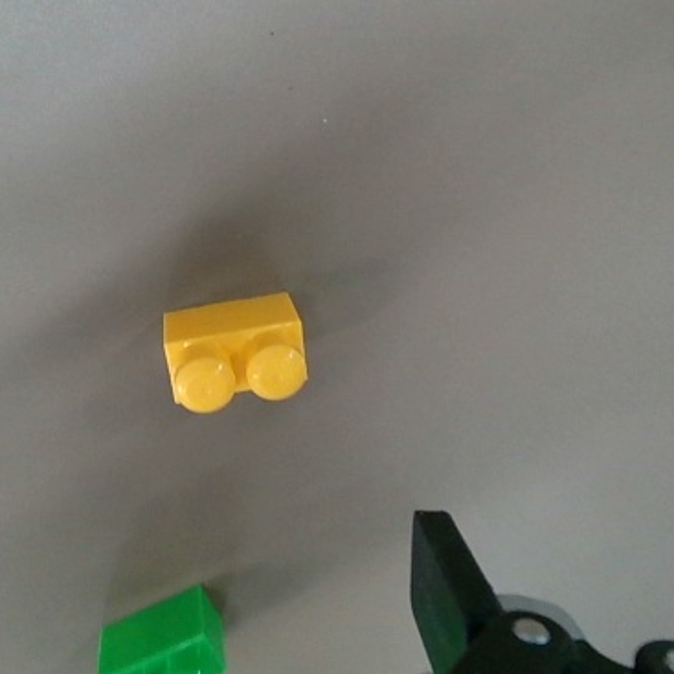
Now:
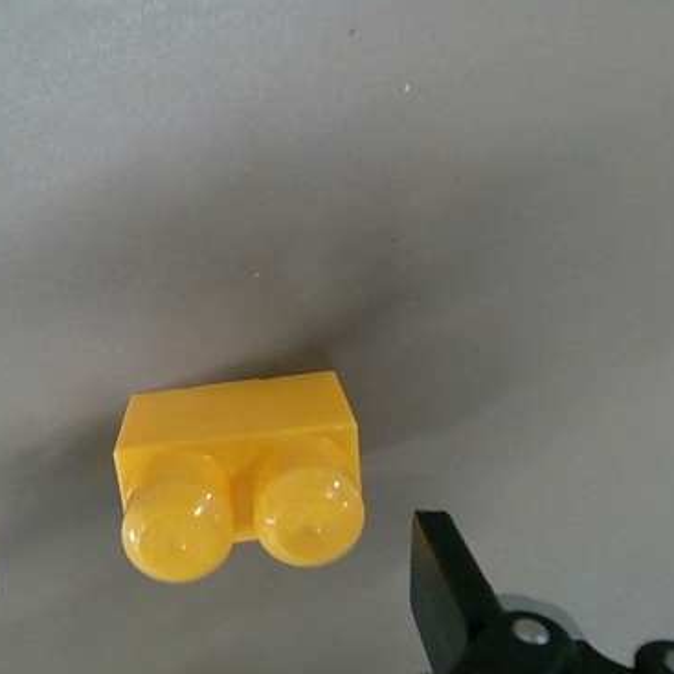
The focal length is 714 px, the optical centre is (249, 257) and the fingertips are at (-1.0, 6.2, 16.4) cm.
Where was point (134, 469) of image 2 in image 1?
[176, 354]
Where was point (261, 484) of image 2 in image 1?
[249, 357]
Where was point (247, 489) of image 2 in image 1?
[241, 361]
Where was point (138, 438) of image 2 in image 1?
[175, 337]
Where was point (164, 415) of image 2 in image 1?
[186, 324]
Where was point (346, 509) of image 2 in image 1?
[297, 367]
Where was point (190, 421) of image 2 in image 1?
[202, 326]
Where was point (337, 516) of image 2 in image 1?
[292, 371]
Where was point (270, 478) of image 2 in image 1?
[254, 353]
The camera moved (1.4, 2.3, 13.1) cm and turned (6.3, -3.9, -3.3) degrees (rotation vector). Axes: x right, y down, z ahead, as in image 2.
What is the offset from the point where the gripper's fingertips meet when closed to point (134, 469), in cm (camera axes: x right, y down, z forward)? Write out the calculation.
Match in image 1: (176, 354)
Lens distortion: small
Corrected for the turn = (176, 354) rotated by (-6.3, 3.9, 3.3) degrees = (216, 432)
Disparity in x = 216 − 134 = 82 px
Pixels from centre = 216 − 249 = -33 px
Depth = (focal length × move right − pixels from centre × move ahead) ÷ disparity = (714 × 1.4 − (-33) × 13.1) ÷ 82 = (999.6 − (-432.3)) ÷ 82 = 1431.9 ÷ 82 = 17.5 cm
Right of the camera = (x − centre x) × depth ÷ focal length = (134 − 249) × 17.5 ÷ 714 = -2.8 cm
Down from the camera = (y − centre y) × depth ÷ focal length = (469 − 257) × 17.5 ÷ 714 = 5.2 cm
From the fingertips = (right, down, depth) − fingertips = (-2.8, 5.2, 17.5) − (-1.0, 6.2, 16.4) = (-1.8, -1.0, 1.1) cm
Between the fingers? maybe
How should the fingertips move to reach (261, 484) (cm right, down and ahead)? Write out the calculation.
Match in image 1: (249, 357)
Lens distortion: small
Corrected for the turn = (249, 357) rotated by (-6.3, 3.9, 3.3) degrees = (290, 440)
Disparity in y = 440 − 484 = -44 px
Pixels from centre = 440 − 257 = 183 px
Depth = (focal length × move down − pixels from centre × move ahead) ÷ disparity = (714 × 2.3 − 183 × 13.1) ÷ (-44) = (1642.2 − 2397.3) ÷ (-44) = -755.1 ÷ (-44) = 17.2 cm
Right of the camera = (x − centre x) × depth ÷ focal length = (261 − 249) × 17.2 ÷ 714 = 0.3 cm
Down from the camera = (y − centre y) × depth ÷ focal length = (484 − 257) × 17.2 ÷ 714 = 5.5 cm
From the fingertips = (right, down, depth) − fingertips = (0.3, 5.5, 17.2) − (-1.0, 6.2, 16.4) = (1.3, -0.7, 0.8) cm
Between the fingers? maybe
